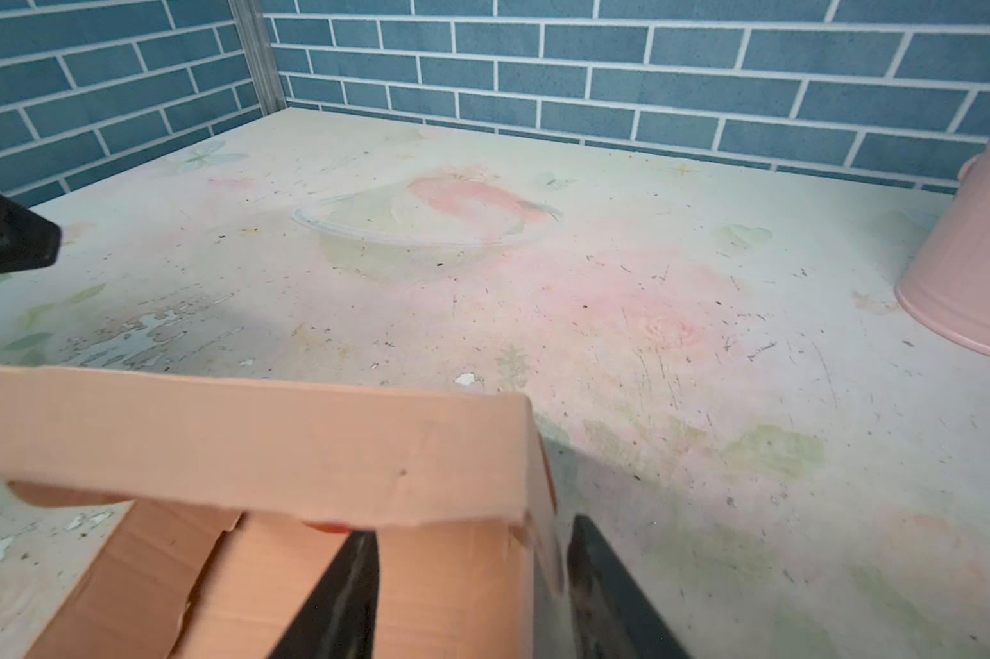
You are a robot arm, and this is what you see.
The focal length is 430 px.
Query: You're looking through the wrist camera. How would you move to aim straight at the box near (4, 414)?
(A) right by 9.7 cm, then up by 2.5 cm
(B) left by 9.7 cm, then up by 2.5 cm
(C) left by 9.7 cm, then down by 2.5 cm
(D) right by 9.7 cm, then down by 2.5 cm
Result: (B)
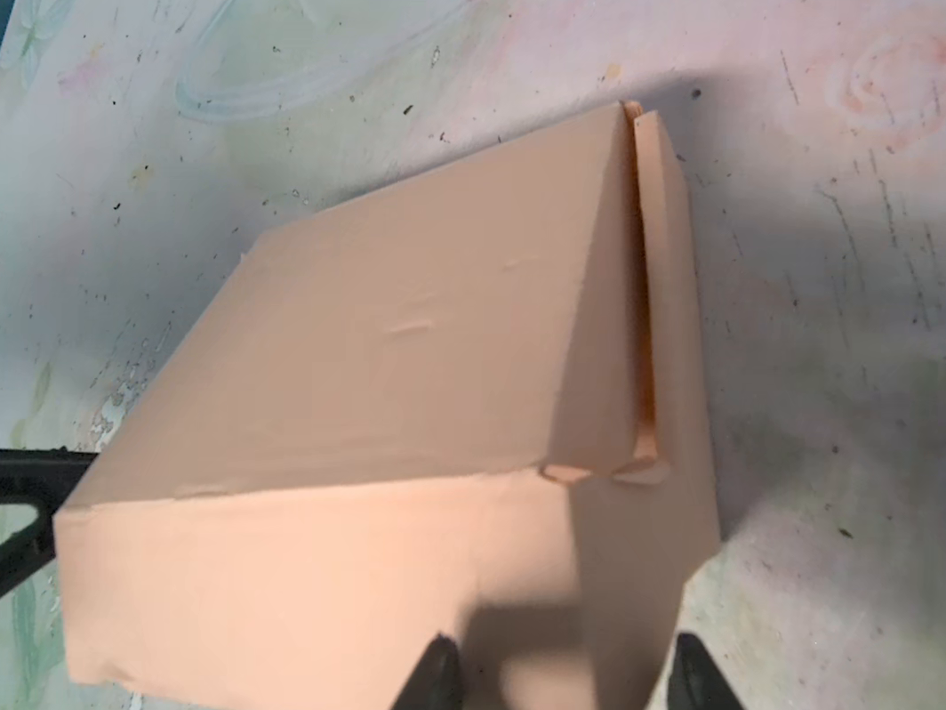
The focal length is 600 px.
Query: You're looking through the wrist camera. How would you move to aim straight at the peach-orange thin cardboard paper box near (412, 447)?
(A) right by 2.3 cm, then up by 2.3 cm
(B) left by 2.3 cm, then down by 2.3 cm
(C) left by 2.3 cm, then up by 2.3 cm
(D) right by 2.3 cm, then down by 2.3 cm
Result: (C)
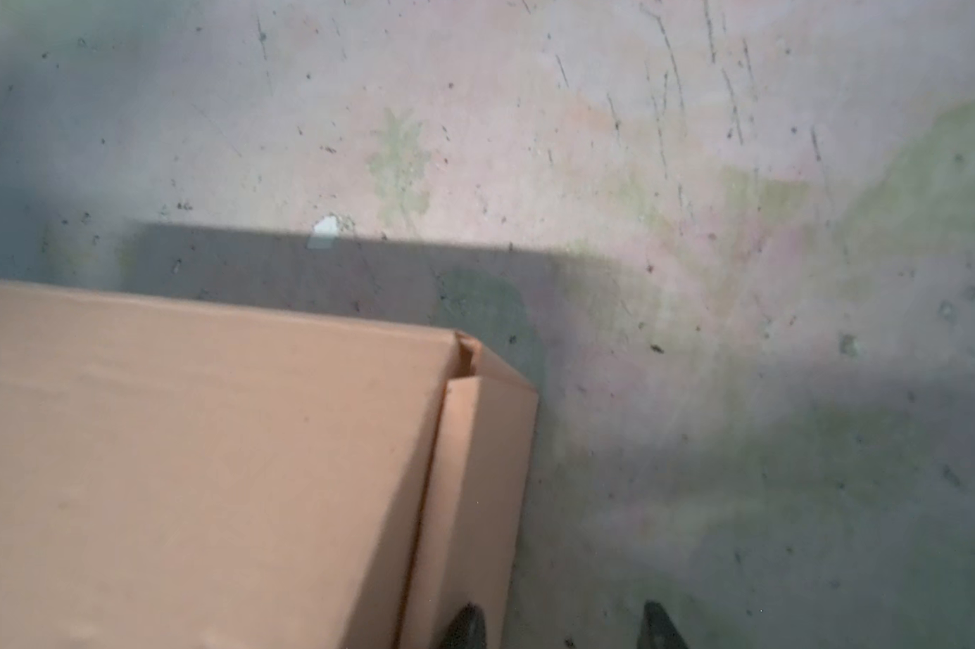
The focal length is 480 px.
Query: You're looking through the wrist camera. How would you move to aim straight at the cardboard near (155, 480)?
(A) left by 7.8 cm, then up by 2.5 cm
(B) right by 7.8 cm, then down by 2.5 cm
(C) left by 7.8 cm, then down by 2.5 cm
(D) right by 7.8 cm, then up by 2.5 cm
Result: (A)
